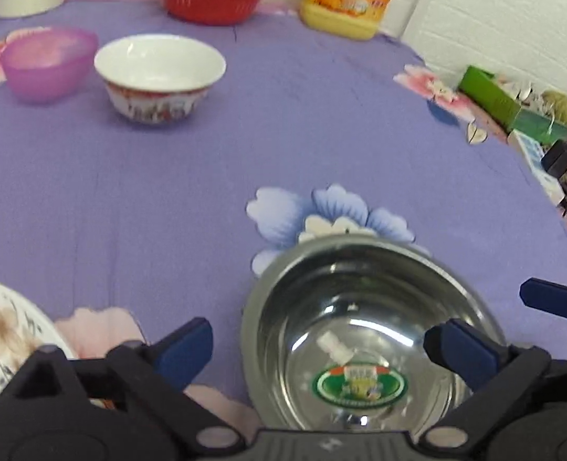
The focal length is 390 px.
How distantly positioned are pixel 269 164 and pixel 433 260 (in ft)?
0.518

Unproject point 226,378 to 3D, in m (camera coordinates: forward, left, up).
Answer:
(0.187, 0.030, -0.074)

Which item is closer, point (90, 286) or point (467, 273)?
point (90, 286)

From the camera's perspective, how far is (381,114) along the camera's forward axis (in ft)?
1.417

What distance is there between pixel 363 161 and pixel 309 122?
0.225ft

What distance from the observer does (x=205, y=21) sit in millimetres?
496

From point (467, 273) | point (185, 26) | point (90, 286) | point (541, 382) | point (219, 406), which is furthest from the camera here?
point (185, 26)

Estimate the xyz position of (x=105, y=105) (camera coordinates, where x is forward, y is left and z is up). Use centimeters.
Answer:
(31.5, 16.4, 11.1)

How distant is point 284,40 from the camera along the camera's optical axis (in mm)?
530

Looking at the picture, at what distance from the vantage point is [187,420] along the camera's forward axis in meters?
0.066

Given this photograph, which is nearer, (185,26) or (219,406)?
(219,406)

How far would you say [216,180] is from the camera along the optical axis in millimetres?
285

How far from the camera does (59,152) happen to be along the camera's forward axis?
26.3 cm

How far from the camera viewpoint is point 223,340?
0.661 feet

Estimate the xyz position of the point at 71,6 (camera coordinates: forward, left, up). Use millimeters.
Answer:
(477, 348, 345)

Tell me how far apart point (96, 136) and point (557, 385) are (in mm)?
324

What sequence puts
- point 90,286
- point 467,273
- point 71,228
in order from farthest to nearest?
point 467,273, point 71,228, point 90,286

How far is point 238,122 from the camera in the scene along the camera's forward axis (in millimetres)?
346

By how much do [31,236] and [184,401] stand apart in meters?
0.197

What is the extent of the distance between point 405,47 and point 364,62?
0.691 feet

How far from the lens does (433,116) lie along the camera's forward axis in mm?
466

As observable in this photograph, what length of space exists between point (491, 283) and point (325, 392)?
0.583ft

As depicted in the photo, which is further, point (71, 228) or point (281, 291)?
point (71, 228)
